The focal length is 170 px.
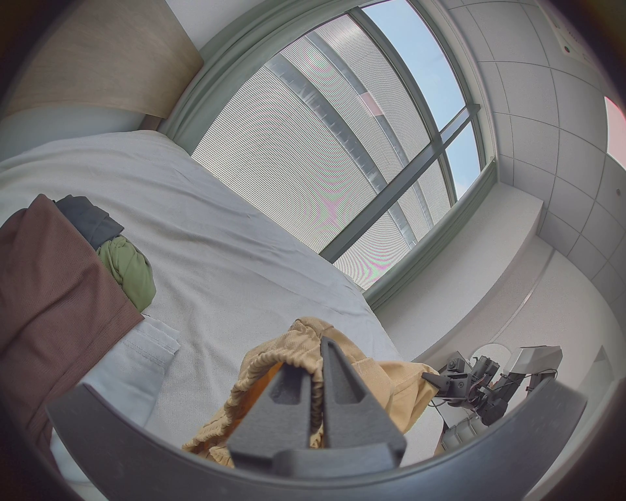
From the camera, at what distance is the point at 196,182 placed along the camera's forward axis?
24.60 inches

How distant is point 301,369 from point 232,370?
0.897ft

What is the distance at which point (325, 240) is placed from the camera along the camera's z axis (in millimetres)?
1574

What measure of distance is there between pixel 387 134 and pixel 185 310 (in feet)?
5.49

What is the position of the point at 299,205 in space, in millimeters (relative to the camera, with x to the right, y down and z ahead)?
(-110, -355, 1298)

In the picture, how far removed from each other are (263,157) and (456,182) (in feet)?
7.12

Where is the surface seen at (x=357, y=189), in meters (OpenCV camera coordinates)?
(0.380, -0.532, 1.387)

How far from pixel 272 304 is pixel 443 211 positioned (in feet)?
7.43

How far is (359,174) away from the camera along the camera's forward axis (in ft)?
4.31

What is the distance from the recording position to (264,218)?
1027 mm

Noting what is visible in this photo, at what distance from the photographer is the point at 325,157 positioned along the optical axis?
1155mm

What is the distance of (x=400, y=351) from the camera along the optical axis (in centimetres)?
162.2

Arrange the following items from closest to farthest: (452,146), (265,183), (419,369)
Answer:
(419,369)
(265,183)
(452,146)

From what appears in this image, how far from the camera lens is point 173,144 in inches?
26.51

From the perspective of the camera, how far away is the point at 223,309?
325 millimetres

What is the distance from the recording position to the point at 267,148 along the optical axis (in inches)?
39.16

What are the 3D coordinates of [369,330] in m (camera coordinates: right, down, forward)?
(0.331, 0.469, 0.907)

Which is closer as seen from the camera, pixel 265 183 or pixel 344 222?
pixel 265 183

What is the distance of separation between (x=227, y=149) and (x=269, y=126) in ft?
1.02

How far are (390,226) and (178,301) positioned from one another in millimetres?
1713

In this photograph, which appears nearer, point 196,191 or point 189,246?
point 189,246

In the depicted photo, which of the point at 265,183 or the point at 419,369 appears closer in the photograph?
the point at 419,369

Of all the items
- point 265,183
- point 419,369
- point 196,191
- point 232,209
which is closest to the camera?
point 419,369
